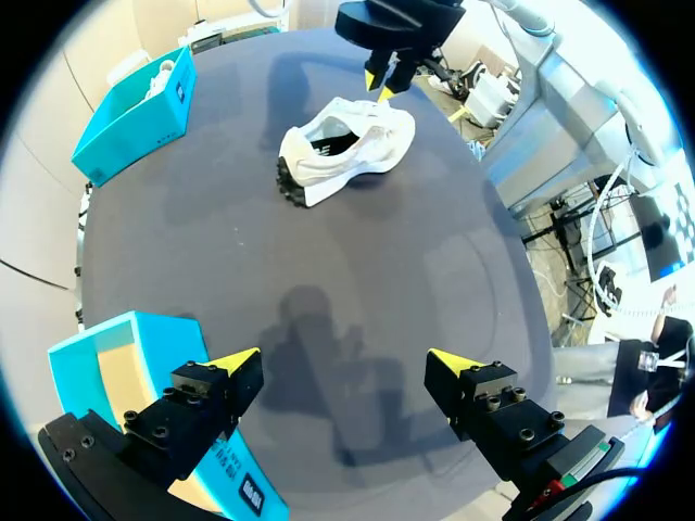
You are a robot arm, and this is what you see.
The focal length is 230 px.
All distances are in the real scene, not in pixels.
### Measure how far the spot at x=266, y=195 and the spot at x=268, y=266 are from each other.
Estimated: 0.12 meters.

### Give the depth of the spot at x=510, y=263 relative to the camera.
Its depth is about 0.38 meters.

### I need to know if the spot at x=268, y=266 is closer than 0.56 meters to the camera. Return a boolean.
true

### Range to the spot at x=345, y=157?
About 0.29 meters from the camera.

